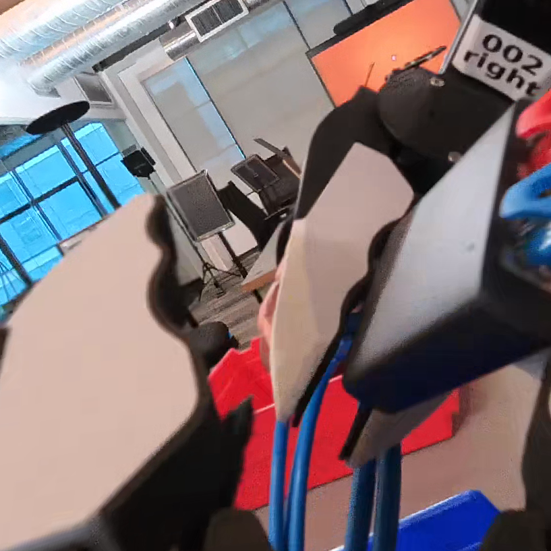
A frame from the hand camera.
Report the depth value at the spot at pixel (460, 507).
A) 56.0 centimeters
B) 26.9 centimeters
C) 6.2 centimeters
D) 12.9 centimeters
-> B
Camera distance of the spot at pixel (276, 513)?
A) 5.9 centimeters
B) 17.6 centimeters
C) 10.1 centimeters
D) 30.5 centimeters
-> B
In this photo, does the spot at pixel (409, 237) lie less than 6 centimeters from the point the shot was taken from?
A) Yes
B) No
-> B
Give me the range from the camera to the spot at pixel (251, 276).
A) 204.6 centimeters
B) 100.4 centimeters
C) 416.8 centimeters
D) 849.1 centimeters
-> A
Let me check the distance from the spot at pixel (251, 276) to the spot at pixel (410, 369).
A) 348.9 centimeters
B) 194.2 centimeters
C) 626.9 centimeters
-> B
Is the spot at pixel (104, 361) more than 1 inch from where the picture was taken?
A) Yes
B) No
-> A
